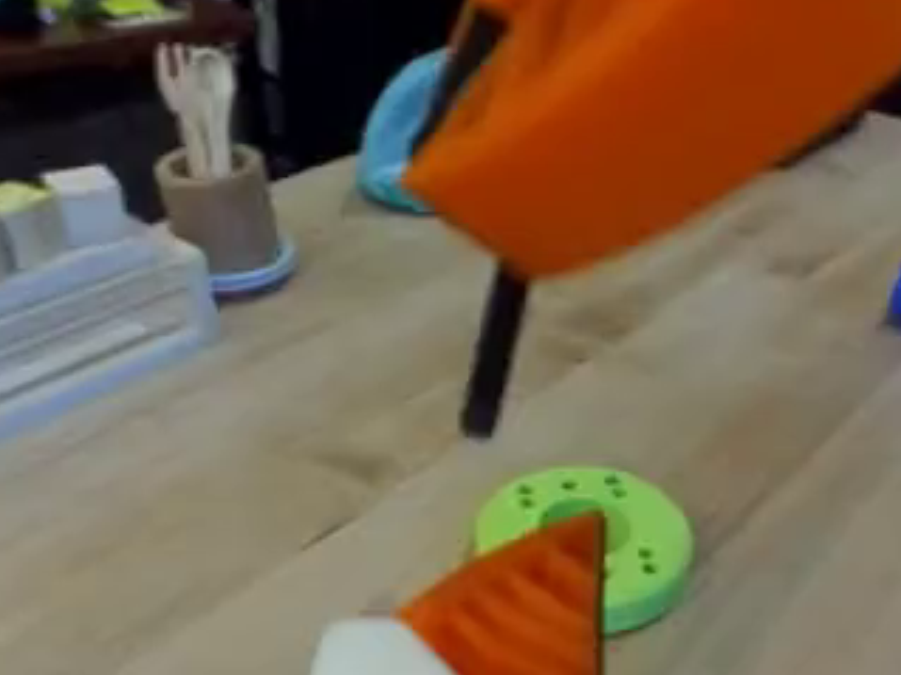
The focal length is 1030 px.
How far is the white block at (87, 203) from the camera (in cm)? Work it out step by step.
Actual size ≈ 3.6 cm
Edge pixels: (78, 170), (98, 241)
Size in pixels = √((98 - 78)² + (241 - 170)²) = 74 px
Distance = focal length · actual size / size in pixels = 1030 · 3.6 / 74 = 50.1 cm
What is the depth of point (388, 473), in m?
0.472
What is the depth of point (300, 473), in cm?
46.8
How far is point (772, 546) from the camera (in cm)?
44.6
